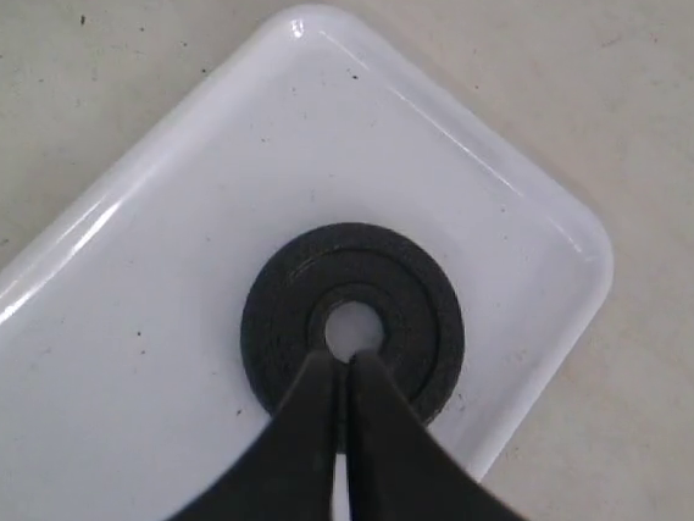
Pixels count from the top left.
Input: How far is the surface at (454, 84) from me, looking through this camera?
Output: 29.0 cm
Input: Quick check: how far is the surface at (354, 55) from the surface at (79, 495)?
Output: 22.0 cm
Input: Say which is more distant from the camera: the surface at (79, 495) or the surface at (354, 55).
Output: The surface at (354, 55)
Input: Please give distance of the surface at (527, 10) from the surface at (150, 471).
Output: 27.6 cm
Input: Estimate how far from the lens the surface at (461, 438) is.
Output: 25.6 cm
